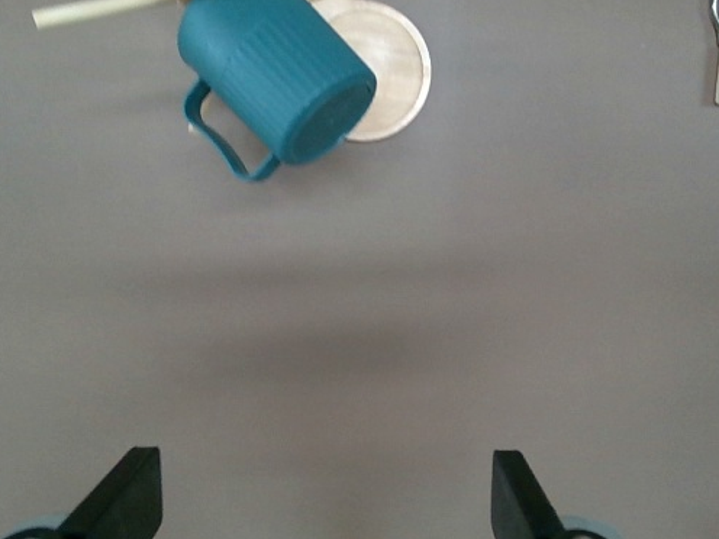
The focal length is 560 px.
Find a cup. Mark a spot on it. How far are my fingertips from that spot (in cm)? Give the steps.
Where the fingertips would meet: at (330, 460), depth ~ 16.4 cm
Cup: at (252, 38), depth ~ 32.0 cm
Forward = object depth - fingertip depth = 32.0 - 16.4 = 15.6 cm
Right of the fingertips ~ -5.4 cm
Down from the fingertips ~ -18.2 cm
Straight-line distance = sqrt(forward**2 + right**2 + down**2) = sqrt(15.6**2 + (-5.4)**2 + (-18.2)**2) = 24.6 cm
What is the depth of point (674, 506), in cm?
68.2
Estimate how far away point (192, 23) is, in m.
0.327
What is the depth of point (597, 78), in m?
0.588
